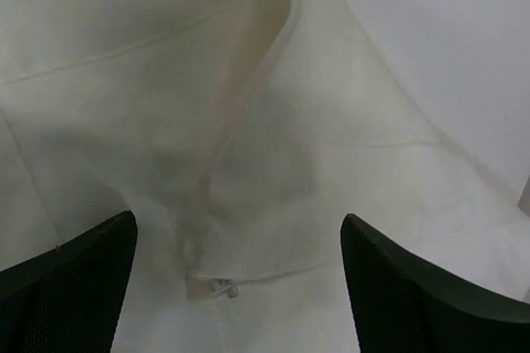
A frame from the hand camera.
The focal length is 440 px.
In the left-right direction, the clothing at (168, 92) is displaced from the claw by 2.7 centimeters to the left.
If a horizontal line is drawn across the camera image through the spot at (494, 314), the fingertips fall above it.
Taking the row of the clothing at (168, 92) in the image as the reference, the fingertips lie below it.
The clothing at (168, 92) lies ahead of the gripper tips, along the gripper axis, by 4.4 centimeters.
